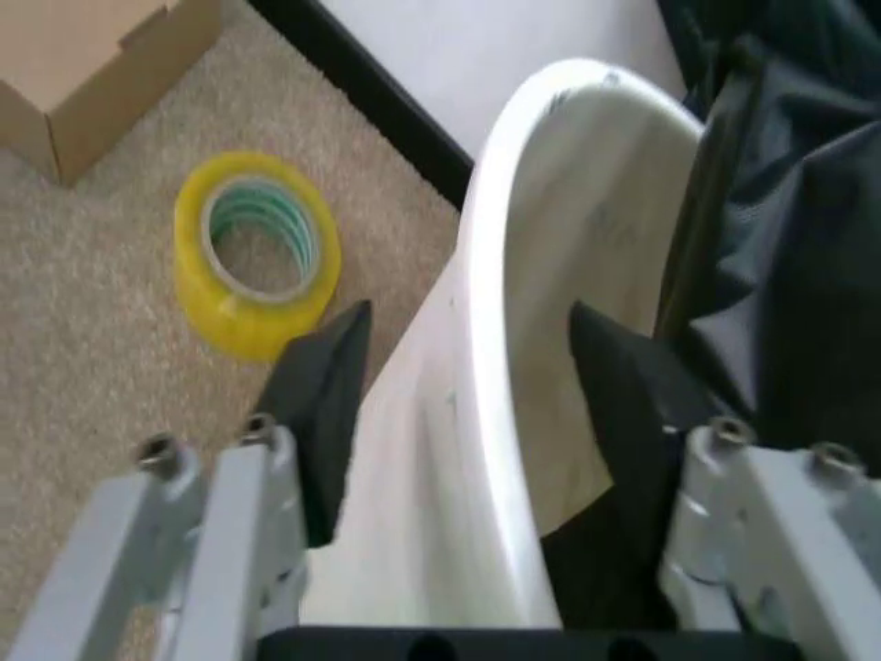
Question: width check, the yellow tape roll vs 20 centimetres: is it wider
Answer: No.

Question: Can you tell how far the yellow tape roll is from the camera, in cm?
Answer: 36.7 centimetres.

